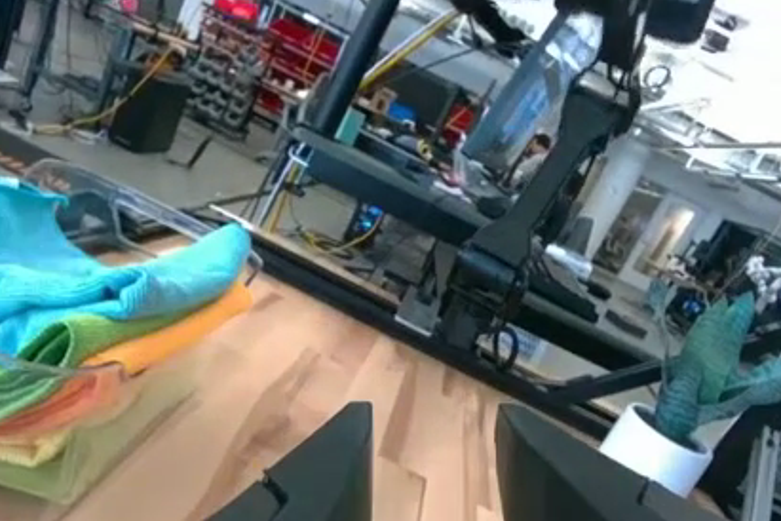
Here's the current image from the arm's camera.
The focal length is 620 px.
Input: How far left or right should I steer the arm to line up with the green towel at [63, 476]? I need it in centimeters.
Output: left: 16.0
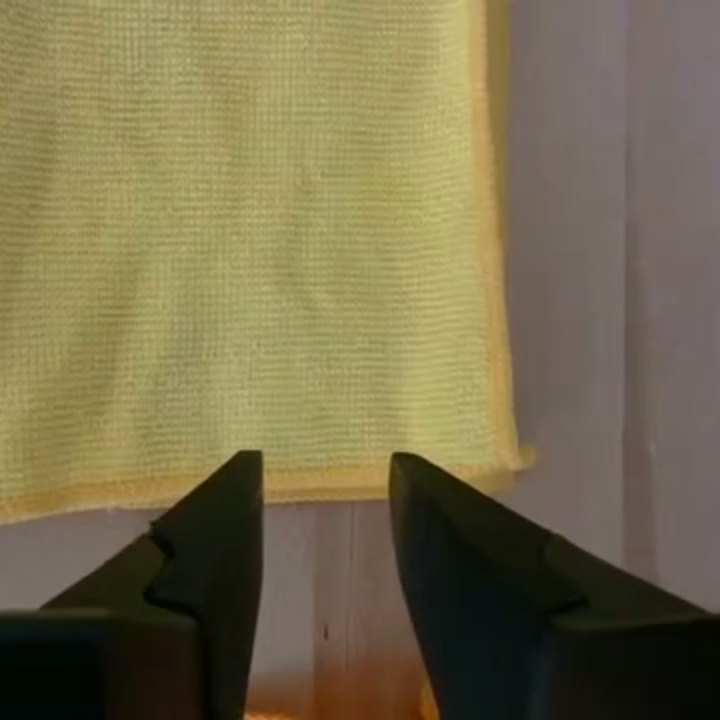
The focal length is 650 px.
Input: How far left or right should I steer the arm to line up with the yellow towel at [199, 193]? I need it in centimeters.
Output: left: 2.7
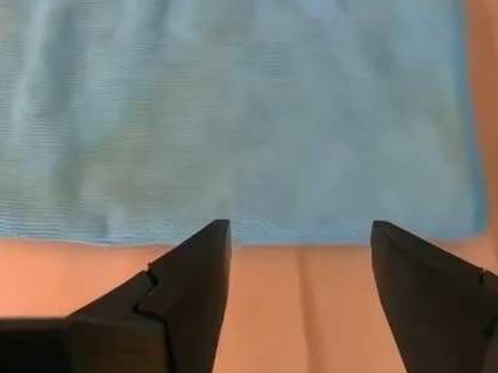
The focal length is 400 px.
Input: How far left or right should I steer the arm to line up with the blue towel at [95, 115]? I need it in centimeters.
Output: left: 10.3
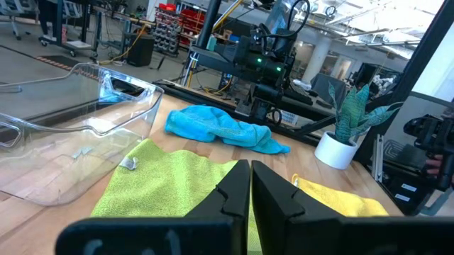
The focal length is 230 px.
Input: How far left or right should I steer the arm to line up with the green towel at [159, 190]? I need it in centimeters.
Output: left: 9.6
